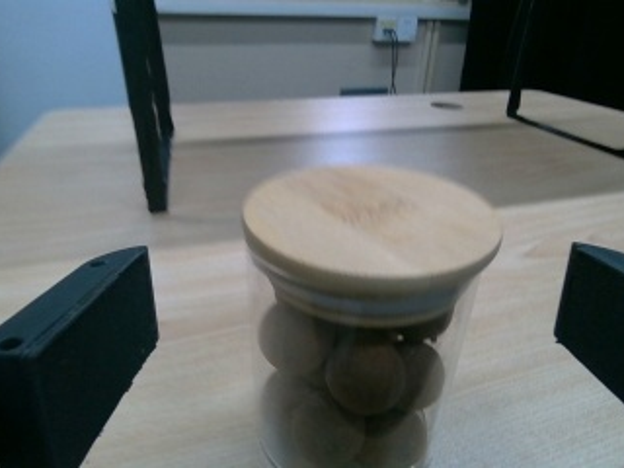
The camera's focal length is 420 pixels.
**What distance separates pixel x=537, y=275 from pixel x=240, y=402? Measure in inches. No need to be exact. Return JSON.**
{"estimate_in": 7}

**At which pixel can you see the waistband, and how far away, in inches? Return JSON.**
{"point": null, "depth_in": null}

**Checking: how far is pixel x=509, y=414 from pixel x=199, y=422? Measure in inches. No need to be exact. Return JSON.**
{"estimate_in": 5}

**Where in the image do you see the jar, and how far from the camera (in inches)? Return JSON.**
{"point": [353, 371], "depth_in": 4}

